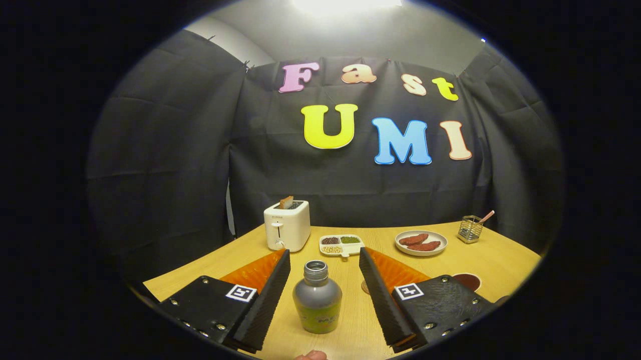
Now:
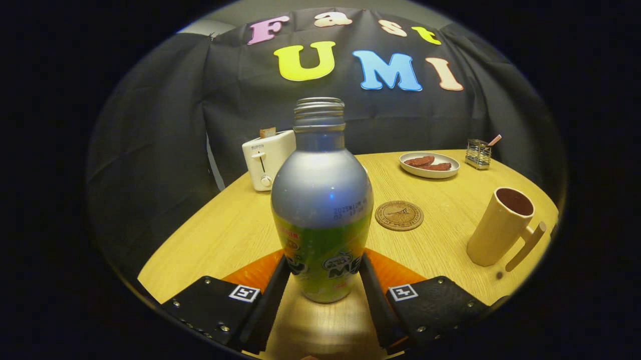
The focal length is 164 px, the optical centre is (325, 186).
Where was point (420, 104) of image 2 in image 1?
[427, 178]
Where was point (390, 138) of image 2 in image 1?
[393, 211]
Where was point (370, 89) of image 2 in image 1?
[383, 164]
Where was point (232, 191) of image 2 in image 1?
[246, 242]
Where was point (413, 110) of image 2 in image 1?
[419, 184]
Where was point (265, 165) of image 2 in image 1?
[281, 232]
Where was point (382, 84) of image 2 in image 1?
[394, 158]
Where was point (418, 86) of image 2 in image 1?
[428, 158]
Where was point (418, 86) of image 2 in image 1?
[428, 159]
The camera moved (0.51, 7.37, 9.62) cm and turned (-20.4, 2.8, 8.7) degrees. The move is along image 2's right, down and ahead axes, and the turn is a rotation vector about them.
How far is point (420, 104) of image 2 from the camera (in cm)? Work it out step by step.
Same point in image 1: (427, 178)
Lens distortion: too large to triangulate
Estimated depth ≈ 63.0 cm
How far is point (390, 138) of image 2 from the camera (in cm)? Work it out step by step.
Same point in image 1: (393, 211)
Lens distortion: too large to triangulate
Estimated depth ≈ 71.3 cm
